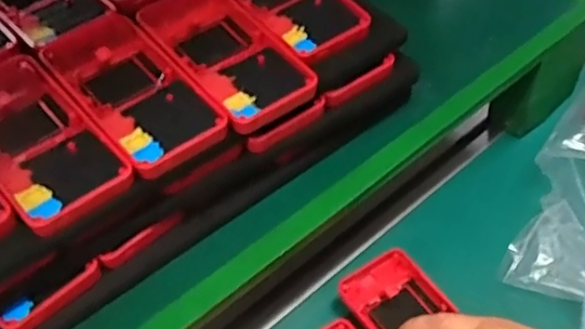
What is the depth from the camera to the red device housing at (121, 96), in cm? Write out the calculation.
Edge pixels: (77, 29), (189, 162)
Actual size across the line of sight ~ 10.5 cm
Size in pixels = sqrt((189 - 77)**2 + (162 - 29)**2) = 174 px
Focal length ~ 650 px
Depth = focal length * actual size / size in pixels = 650 * 10.5 / 174 = 39.2 cm
